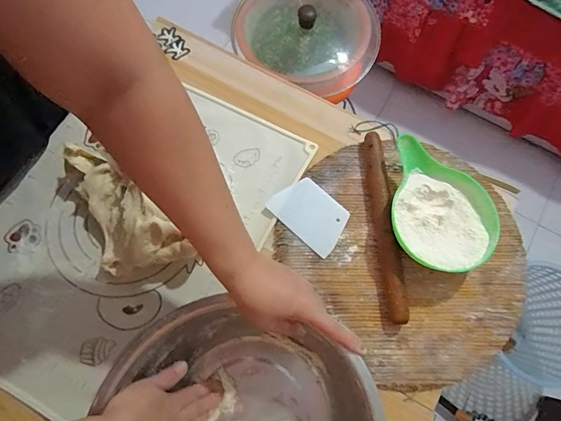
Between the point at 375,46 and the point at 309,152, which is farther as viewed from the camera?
the point at 375,46

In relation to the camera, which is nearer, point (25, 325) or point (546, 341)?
point (25, 325)

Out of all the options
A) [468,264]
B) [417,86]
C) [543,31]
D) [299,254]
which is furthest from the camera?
[417,86]

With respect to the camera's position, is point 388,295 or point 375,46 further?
point 375,46

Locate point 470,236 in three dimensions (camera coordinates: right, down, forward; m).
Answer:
(0.266, 0.036, 0.484)

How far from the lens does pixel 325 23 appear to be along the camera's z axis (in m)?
0.891

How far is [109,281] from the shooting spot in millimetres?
534

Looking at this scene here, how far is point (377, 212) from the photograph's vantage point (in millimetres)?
524

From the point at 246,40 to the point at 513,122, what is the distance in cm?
85.4

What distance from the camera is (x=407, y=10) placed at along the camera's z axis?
99.7cm

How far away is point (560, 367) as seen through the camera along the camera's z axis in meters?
0.815

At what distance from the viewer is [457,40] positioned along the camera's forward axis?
0.980m

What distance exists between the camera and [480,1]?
860 mm

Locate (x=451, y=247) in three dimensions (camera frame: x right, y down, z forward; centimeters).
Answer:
(23.4, 5.1, 47.4)

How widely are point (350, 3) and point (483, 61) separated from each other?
43.4 centimetres

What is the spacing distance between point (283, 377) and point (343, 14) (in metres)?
0.804

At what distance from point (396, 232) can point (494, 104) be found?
0.863 metres

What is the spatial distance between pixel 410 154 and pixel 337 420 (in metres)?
0.369

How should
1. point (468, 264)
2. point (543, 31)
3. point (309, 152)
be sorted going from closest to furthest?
point (468, 264)
point (309, 152)
point (543, 31)

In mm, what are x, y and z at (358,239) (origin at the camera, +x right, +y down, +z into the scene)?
(117, 44, 529)

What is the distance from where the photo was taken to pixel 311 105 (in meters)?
0.611

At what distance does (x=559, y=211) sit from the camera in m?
1.081

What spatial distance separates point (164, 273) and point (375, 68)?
3.382 feet
